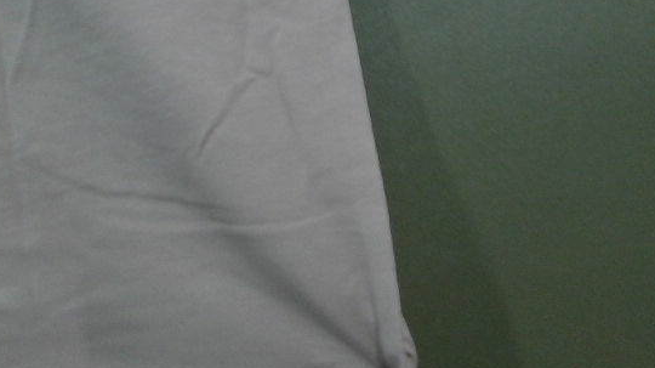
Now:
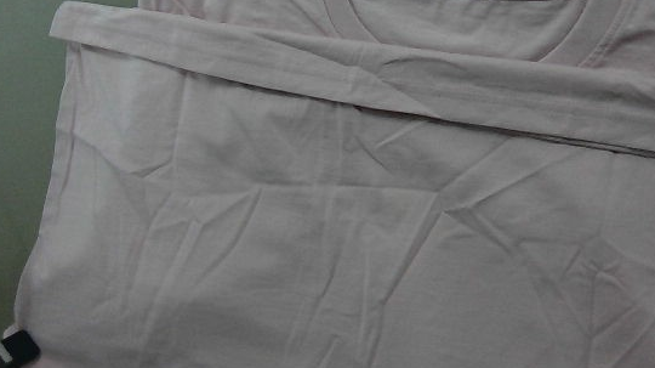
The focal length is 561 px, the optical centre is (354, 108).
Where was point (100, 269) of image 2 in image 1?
out of view
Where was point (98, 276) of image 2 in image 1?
out of view
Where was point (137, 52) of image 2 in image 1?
out of view
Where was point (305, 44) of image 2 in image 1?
out of view
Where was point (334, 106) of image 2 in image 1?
out of view
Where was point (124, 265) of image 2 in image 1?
out of view
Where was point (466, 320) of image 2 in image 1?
out of view
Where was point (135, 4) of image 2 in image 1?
out of view
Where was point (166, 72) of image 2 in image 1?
out of view
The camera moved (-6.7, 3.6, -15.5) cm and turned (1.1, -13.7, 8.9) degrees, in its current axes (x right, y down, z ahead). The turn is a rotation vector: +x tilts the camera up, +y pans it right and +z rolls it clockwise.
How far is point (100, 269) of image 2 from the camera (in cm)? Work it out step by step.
Match in image 1: out of view, so can't triangulate
Depth by eye ≈ 39.5 cm
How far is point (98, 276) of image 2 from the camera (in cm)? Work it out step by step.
Match in image 1: out of view, so can't triangulate
Depth by eye ≈ 39.5 cm
